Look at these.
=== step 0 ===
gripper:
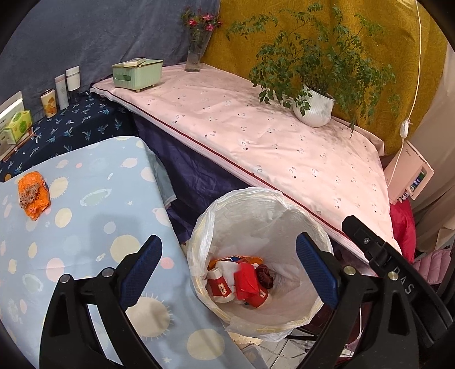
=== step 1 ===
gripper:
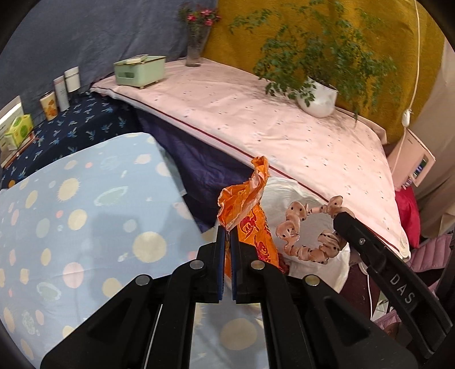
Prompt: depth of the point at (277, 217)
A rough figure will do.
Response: About 16 inches.

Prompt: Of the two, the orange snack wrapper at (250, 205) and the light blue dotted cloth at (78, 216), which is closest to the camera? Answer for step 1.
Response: The orange snack wrapper.

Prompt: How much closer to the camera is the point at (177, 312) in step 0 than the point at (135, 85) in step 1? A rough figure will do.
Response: 14 inches.

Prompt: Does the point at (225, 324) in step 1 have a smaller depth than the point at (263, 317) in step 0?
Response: Yes.

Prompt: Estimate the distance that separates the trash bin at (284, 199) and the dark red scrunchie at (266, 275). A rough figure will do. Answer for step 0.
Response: About 8 inches.

